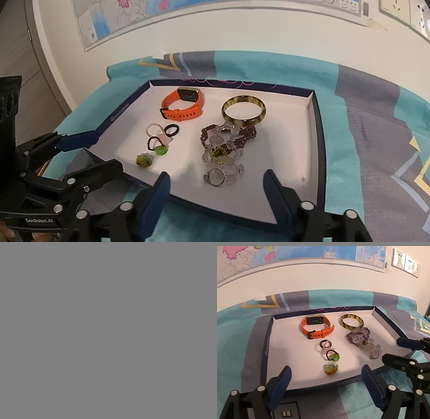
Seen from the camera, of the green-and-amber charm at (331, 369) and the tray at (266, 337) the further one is the tray.
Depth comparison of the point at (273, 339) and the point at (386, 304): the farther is the point at (386, 304).
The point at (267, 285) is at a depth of 0.285 m.
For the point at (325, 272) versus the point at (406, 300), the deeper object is the point at (406, 300).
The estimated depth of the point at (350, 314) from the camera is 0.283 m.
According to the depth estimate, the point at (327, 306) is 0.357 m from the camera.
